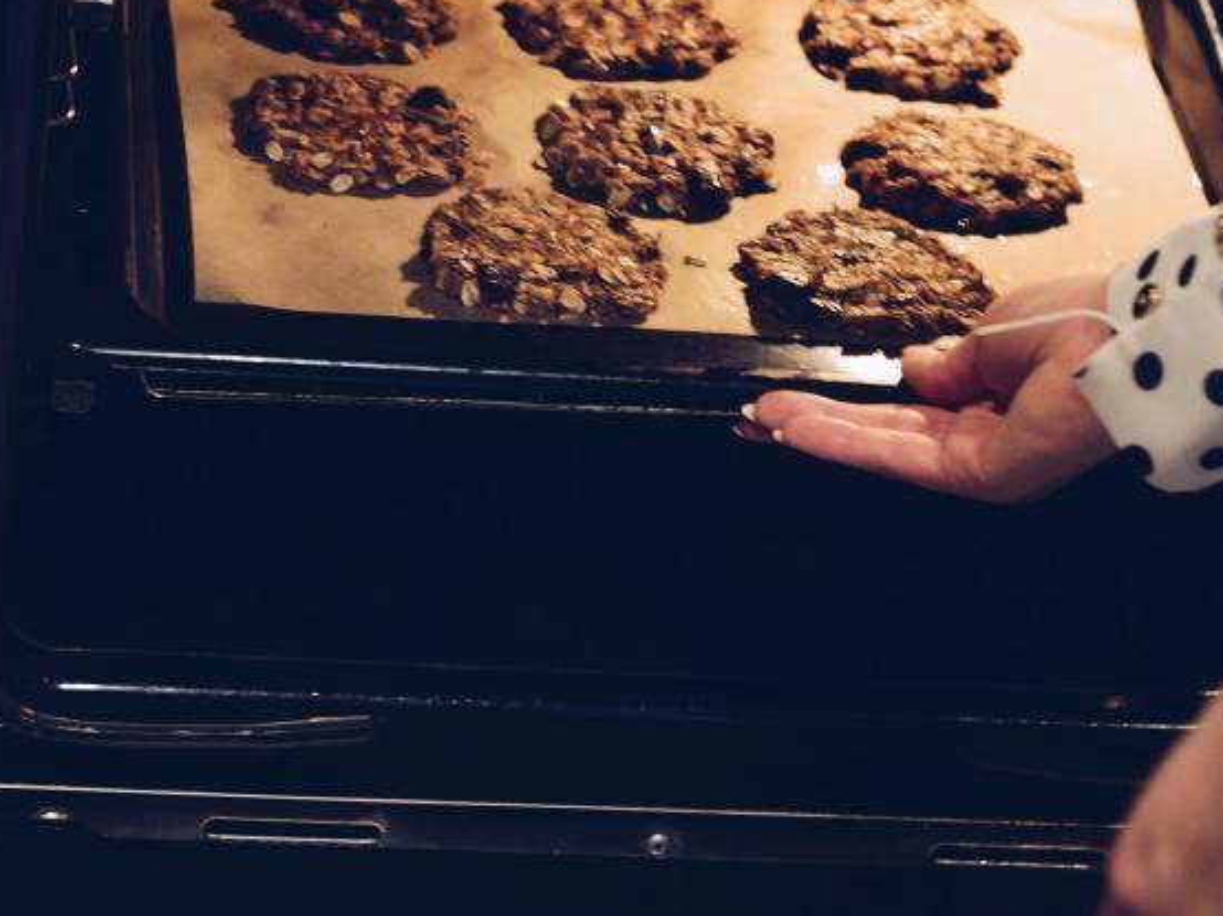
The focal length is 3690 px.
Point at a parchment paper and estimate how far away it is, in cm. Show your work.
Position in the image: (762, 89)
Edge pixels: (188, 124), (1168, 107)
Span in the image = √((1168 − 188)² + (124 − 107)²) = 980 px
Actual span ≈ 39.2 cm
Depth = focal length × actual span ÷ span in the image = 3690 × 39.2 ÷ 980 = 147.6 cm
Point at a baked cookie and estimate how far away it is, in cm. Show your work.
Position in the image: (857, 279)
Edge pixels: (736, 263), (992, 296)
Span in the image = √((992 − 736)² + (296 − 263)²) = 258 px
Actual span ≈ 9.7 cm
Depth = focal length × actual span ÷ span in the image = 3690 × 9.7 ÷ 258 = 138.7 cm
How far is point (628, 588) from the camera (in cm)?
126.9
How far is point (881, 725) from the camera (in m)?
1.25
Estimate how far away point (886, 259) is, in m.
1.39
